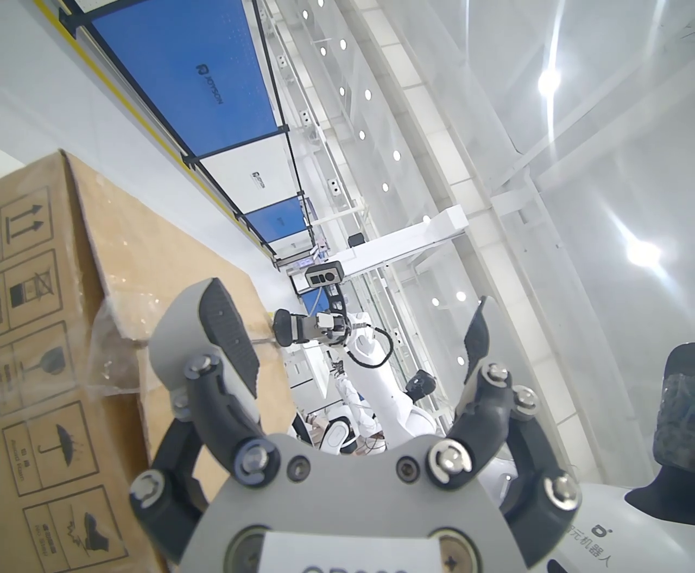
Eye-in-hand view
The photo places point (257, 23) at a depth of 1.6 m.
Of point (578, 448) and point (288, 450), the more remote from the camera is point (578, 448).
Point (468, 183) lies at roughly 4.4 m from the camera.
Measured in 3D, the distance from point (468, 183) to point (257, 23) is 3.8 m.
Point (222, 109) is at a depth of 2.2 m.
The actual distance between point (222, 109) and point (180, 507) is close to 2.9 m.
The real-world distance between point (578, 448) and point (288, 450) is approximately 5.9 m.
